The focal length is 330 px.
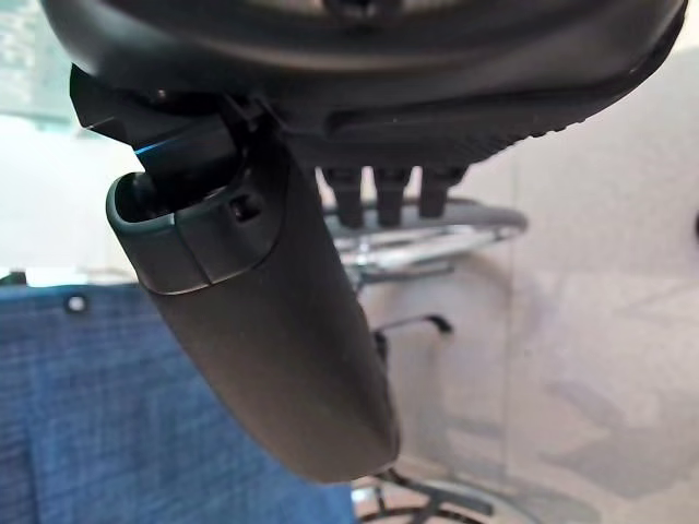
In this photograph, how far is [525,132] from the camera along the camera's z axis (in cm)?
6.6

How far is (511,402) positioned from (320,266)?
2.389 ft

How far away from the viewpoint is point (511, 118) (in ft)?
0.20

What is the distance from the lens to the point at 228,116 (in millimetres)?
59

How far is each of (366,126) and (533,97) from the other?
3.0 cm

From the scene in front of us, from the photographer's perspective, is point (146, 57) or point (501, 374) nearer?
point (146, 57)

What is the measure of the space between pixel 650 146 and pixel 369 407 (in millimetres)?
711

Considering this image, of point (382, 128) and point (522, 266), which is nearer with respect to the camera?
point (382, 128)

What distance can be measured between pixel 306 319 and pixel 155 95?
0.05 meters

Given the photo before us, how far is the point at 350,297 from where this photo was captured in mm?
83

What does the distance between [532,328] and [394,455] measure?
0.62 meters

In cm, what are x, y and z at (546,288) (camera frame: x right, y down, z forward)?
(37.5, 2.9, 62.5)

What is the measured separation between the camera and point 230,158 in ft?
0.20

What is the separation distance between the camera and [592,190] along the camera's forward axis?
57.1 centimetres

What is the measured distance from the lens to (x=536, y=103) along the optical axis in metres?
0.06

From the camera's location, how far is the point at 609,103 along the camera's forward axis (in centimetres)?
6.1

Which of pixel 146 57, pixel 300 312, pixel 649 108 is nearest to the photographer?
pixel 146 57

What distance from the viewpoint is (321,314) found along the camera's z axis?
7.4 centimetres

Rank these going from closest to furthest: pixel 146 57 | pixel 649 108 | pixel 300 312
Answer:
pixel 146 57
pixel 300 312
pixel 649 108

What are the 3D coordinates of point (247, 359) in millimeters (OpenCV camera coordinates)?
(-23, 19, 74)

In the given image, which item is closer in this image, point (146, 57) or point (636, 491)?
point (146, 57)

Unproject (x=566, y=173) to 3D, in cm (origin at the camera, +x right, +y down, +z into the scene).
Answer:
(37.8, -17.5, 57.3)

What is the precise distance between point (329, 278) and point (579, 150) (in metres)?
0.67
